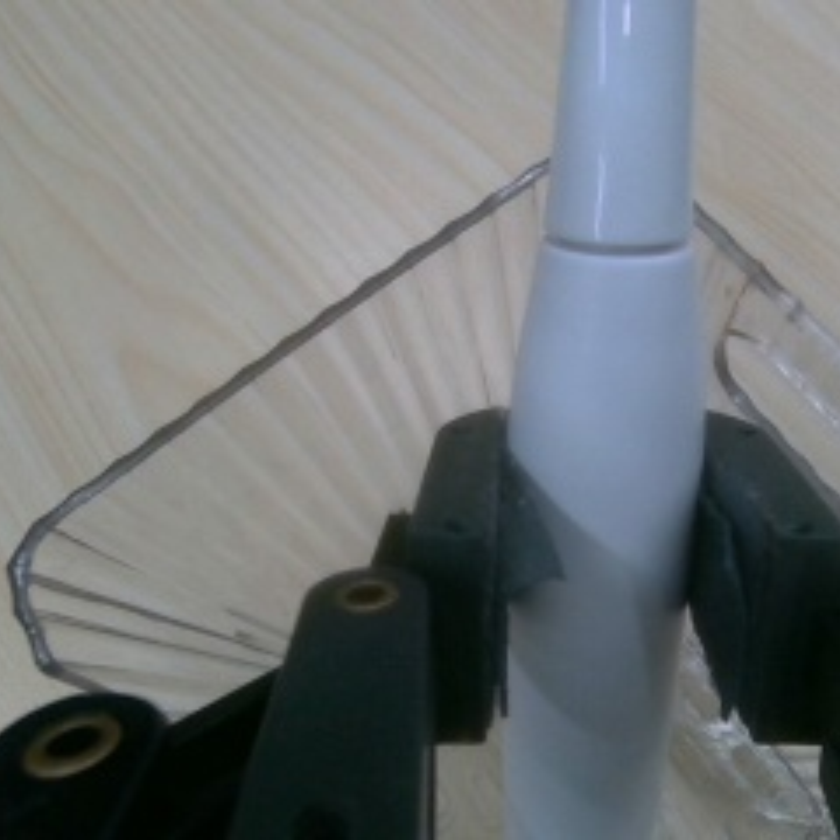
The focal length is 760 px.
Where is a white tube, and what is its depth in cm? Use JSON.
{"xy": [610, 376], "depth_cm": 8.1}
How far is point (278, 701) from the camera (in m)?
0.056
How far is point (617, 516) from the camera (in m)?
0.085
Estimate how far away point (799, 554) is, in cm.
7.2
